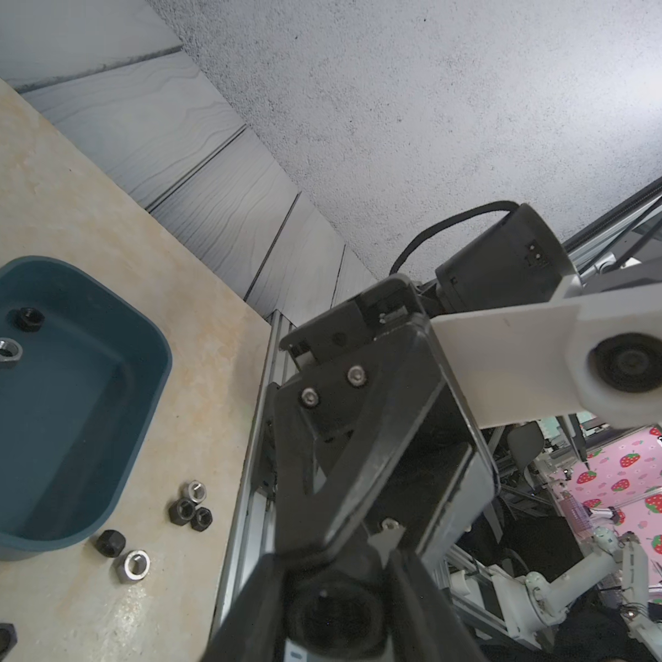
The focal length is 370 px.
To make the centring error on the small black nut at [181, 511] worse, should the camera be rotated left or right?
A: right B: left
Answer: A
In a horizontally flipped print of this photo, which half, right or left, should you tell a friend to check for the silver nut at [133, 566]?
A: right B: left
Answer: A
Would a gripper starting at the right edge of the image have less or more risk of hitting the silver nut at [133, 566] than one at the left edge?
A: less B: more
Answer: A
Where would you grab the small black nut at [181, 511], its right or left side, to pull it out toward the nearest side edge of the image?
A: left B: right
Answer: A
